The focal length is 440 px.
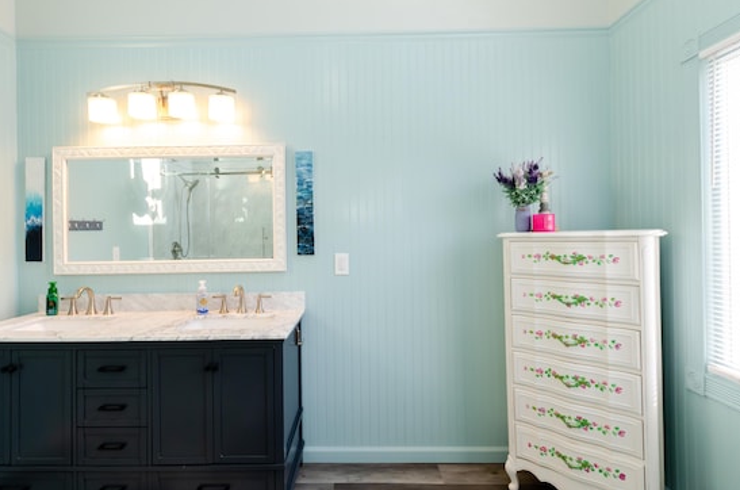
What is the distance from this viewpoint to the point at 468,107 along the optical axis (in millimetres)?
2660

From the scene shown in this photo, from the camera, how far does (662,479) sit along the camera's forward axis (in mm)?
1958

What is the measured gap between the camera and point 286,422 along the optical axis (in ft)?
6.96

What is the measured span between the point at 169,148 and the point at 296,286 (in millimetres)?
1111

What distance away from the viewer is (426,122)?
266cm

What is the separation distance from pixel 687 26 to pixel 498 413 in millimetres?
2204

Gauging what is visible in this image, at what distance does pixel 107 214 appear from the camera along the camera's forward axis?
262cm

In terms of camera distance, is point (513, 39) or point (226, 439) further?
point (513, 39)

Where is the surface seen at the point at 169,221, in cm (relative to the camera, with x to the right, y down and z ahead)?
(-119, -14, 261)

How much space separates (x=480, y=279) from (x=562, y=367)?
700 millimetres

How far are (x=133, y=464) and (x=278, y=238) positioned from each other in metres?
1.31

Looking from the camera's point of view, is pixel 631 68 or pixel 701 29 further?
pixel 631 68

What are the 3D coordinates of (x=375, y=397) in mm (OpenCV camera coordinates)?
(30, 909, 2676)

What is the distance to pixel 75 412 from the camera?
201 centimetres

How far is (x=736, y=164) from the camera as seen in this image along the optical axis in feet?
6.18

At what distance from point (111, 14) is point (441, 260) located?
247cm

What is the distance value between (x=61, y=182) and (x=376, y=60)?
201 cm

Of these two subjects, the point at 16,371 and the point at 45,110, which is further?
the point at 45,110

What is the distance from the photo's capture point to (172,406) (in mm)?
2020

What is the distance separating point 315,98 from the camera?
2.66m

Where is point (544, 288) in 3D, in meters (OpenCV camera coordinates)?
(0.85, 0.21, 2.19)
